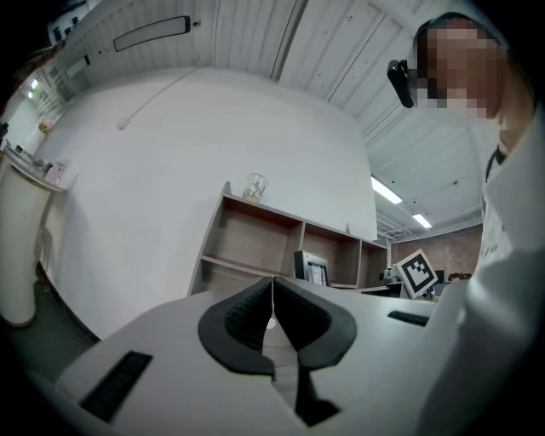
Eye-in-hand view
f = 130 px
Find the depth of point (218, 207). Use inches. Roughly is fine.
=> 16 inches
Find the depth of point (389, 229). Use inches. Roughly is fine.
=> 124 inches
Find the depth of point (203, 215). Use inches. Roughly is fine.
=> 20 inches
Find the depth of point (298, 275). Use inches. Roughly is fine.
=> 6 inches
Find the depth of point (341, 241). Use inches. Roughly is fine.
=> 24 inches
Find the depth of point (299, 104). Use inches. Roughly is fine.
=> 37 inches
